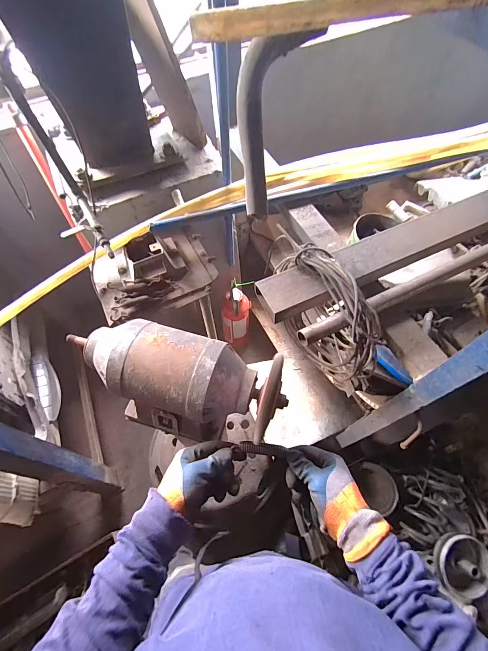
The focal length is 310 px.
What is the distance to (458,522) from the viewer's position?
1.184 metres

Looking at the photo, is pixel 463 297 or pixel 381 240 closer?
pixel 381 240

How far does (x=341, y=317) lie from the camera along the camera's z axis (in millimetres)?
703

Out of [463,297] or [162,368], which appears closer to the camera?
[162,368]

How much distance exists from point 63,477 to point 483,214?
1456mm

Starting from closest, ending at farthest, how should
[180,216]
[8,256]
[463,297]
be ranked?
[180,216] → [463,297] → [8,256]

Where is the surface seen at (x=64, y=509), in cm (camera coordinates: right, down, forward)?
(-81.2, 83.2, 142.4)

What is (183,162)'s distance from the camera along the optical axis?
1.004m

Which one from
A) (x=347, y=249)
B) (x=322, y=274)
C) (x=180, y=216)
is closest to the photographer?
(x=322, y=274)

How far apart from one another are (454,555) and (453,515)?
12.9 centimetres

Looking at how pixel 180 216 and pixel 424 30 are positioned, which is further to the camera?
pixel 424 30

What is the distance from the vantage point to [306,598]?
0.312 meters

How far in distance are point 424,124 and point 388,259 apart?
1446mm

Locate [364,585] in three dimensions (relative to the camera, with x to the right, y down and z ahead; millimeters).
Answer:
(146, 313, 380)

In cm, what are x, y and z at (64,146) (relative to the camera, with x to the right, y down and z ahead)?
(-63.9, -63.7, 112.3)

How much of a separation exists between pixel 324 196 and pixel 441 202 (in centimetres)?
55.8

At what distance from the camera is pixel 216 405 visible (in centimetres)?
44.6

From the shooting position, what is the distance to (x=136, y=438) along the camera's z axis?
1.506 meters

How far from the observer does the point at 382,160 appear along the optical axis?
3.296 ft

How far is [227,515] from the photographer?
1.075 metres

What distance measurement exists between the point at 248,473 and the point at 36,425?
743mm

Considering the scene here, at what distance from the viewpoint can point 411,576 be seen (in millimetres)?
354

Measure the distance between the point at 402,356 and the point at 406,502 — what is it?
0.899 meters
